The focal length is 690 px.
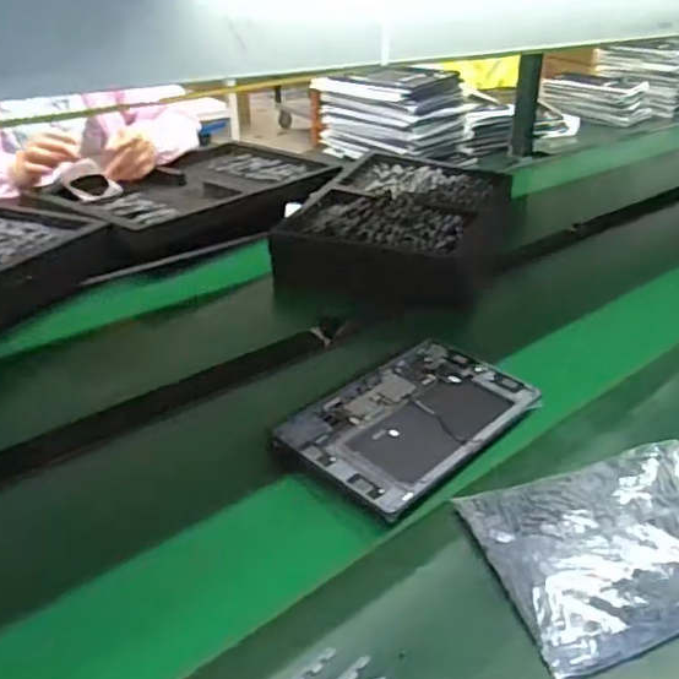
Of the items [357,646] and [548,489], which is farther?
[548,489]

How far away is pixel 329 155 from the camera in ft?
4.958

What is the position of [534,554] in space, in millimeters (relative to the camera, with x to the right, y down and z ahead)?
(164, 179, 563)

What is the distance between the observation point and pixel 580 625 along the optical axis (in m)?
0.521

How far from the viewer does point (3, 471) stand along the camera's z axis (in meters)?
0.738

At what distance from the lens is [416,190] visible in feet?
3.880

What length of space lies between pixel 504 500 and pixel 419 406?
0.162m

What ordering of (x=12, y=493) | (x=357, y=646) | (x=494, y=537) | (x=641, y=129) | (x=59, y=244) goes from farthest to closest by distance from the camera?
(x=641, y=129), (x=59, y=244), (x=12, y=493), (x=494, y=537), (x=357, y=646)

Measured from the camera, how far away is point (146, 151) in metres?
1.201

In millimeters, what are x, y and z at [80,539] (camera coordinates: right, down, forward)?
(-250, 199, 757)

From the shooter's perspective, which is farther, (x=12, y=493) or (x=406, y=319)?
(x=406, y=319)

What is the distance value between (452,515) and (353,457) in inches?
4.42

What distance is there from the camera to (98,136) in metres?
1.366

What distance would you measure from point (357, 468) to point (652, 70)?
65.02 inches

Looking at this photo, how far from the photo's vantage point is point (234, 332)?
3.827 feet

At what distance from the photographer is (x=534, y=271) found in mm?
1150

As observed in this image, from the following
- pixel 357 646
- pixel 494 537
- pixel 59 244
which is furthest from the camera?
pixel 59 244

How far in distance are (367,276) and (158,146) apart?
516 millimetres

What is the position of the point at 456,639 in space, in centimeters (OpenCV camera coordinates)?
(9.4, 23.5, 54.5)

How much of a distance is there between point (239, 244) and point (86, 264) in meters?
0.225

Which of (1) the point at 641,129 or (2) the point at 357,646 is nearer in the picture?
(2) the point at 357,646

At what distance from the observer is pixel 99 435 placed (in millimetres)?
766

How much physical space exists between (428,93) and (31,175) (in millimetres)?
704
